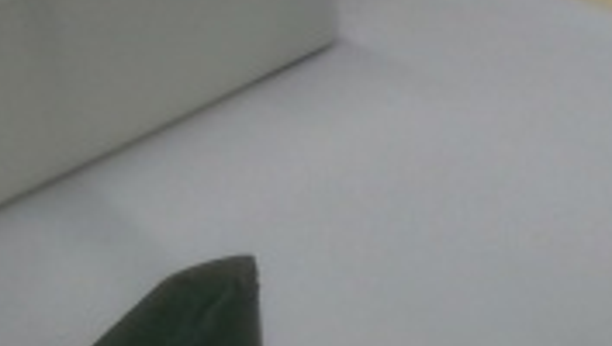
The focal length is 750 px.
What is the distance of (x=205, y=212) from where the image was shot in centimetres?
36.5

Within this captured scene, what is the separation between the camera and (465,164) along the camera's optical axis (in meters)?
0.356

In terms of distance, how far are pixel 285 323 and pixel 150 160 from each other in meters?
0.146

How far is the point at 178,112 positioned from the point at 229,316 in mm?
349

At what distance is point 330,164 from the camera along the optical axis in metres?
0.378

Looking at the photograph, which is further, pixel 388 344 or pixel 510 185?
pixel 510 185

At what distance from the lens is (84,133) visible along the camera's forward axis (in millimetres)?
405

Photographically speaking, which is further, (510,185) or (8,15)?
(8,15)

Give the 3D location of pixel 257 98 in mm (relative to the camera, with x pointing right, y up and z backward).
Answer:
(-24, 41, -440)

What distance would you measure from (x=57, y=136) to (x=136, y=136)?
0.040 meters

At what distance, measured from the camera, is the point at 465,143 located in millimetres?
370

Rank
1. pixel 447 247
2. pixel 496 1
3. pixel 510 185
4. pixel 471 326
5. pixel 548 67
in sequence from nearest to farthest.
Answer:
pixel 471 326, pixel 447 247, pixel 510 185, pixel 548 67, pixel 496 1

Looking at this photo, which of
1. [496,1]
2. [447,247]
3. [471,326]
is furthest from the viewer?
[496,1]

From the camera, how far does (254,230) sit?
1.144 feet

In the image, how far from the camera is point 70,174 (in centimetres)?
41.4

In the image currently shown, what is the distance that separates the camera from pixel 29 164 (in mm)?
397

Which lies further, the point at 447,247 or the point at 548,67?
the point at 548,67

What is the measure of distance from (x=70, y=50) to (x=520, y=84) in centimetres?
22.3

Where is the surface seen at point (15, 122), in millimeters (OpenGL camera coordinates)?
(-131, 22, -385)

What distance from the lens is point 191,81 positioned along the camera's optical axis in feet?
1.397

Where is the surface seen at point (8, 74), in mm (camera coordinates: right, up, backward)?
(-129, 43, -375)

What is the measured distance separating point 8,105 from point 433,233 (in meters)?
0.204

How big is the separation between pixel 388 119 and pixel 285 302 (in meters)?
0.133
